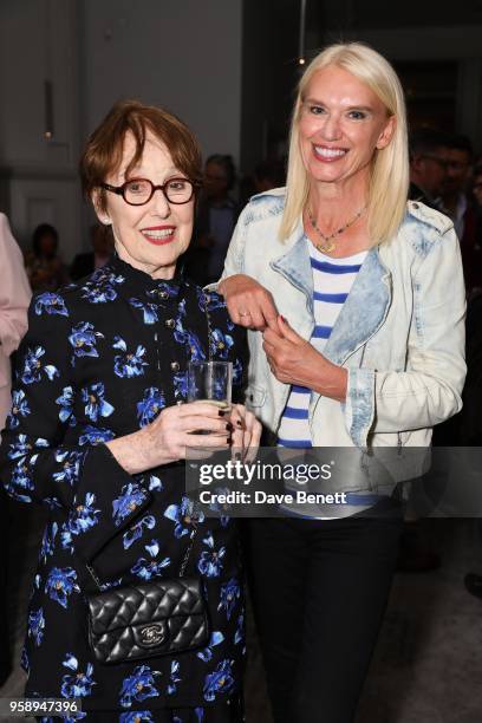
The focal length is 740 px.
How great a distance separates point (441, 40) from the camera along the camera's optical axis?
1073 cm

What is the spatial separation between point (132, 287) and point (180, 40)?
6.07 m

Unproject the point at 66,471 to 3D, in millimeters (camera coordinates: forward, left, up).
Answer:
(1368, 320, -203)

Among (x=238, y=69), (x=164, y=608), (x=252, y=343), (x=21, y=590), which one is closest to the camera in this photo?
(x=164, y=608)

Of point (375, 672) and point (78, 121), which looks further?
point (78, 121)

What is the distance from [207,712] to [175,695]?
11cm

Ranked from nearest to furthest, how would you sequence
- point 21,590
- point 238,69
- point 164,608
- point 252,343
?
point 164,608, point 252,343, point 21,590, point 238,69

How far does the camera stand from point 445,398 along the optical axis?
5.18ft

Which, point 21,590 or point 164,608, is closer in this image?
point 164,608

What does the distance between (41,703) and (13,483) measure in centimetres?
42

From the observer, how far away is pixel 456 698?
2578 millimetres

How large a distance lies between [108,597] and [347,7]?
10032 millimetres

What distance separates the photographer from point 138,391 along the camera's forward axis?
143 centimetres

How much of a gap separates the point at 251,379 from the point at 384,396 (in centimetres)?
35

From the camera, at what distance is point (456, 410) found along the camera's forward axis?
5.28ft

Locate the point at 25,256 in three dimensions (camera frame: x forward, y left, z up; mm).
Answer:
(5359, 1551, 752)

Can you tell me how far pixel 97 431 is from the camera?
4.72ft

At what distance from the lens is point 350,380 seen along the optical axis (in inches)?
61.0

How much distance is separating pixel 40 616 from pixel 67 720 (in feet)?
0.66

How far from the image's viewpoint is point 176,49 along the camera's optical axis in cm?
687

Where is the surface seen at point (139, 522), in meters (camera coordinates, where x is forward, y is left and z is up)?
(1.43, 0.19, -0.31)

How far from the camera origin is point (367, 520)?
1635mm
